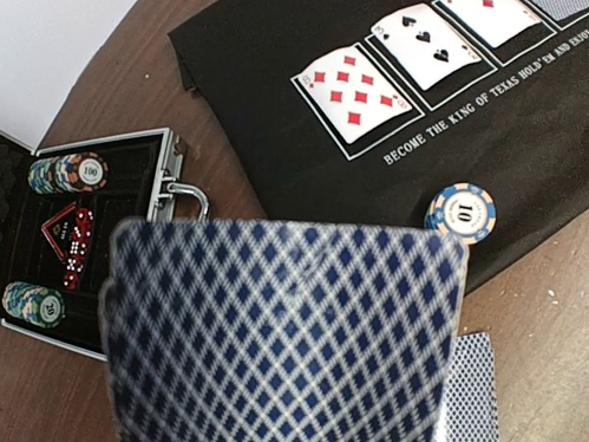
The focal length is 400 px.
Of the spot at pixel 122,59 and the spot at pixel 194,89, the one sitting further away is the spot at pixel 122,59.
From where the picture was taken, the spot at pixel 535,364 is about 21.7 cm away.
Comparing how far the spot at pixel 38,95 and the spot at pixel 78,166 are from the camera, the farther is the spot at pixel 38,95.
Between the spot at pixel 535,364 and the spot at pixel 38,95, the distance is 59.2 cm.
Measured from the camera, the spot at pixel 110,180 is 37.0 cm away.
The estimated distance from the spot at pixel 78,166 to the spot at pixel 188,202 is 12.8 cm.
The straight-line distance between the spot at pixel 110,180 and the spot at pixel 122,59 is 17.6 cm.
